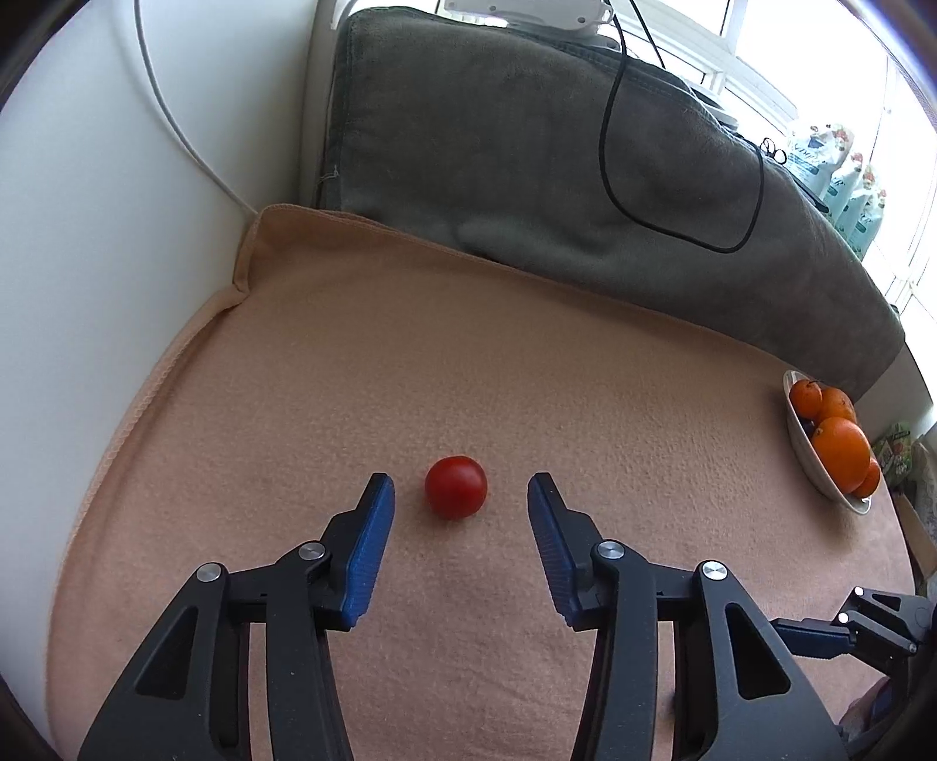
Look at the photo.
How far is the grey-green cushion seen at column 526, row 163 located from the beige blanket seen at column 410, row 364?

16.4 centimetres

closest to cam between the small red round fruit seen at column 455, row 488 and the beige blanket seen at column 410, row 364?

the small red round fruit

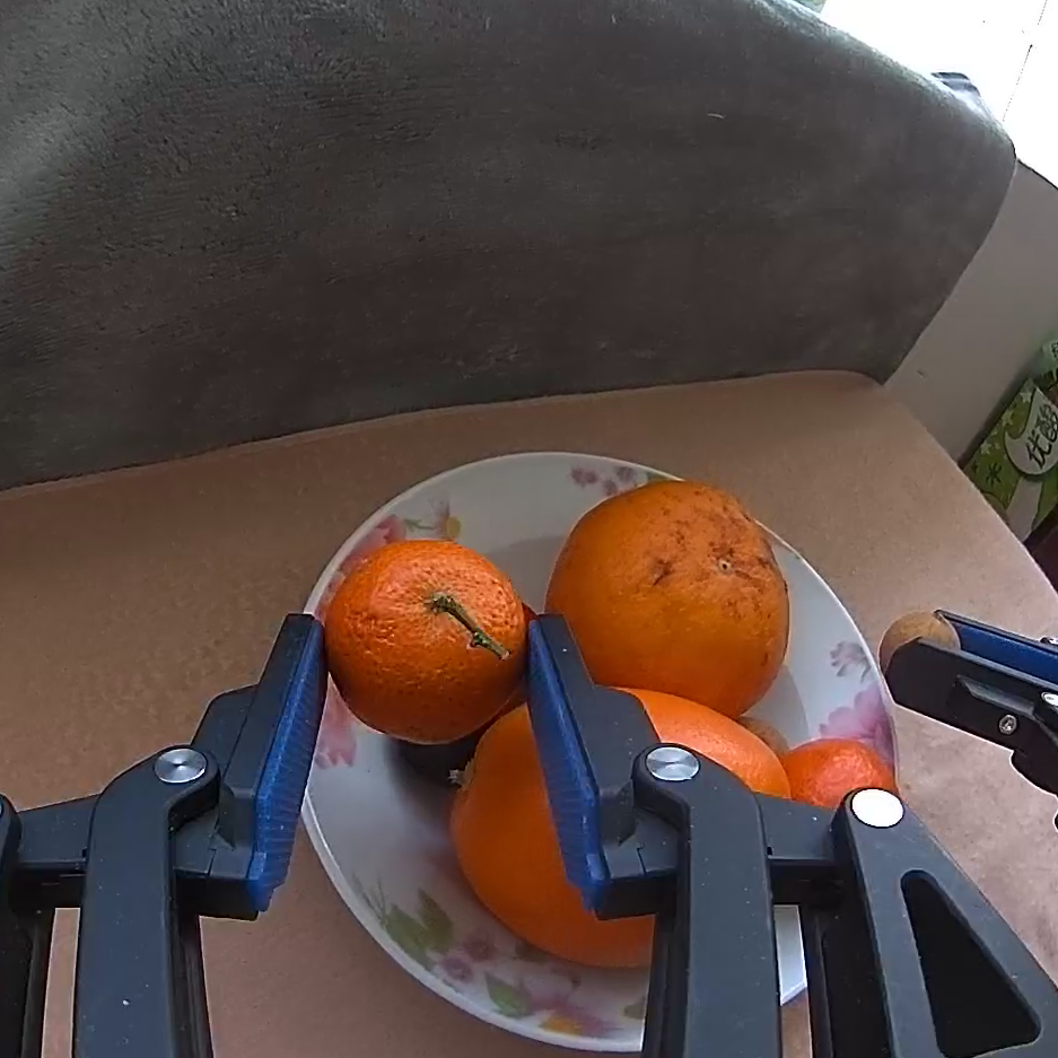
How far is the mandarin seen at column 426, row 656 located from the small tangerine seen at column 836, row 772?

10.8 centimetres

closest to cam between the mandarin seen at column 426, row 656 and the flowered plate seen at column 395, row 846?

the mandarin

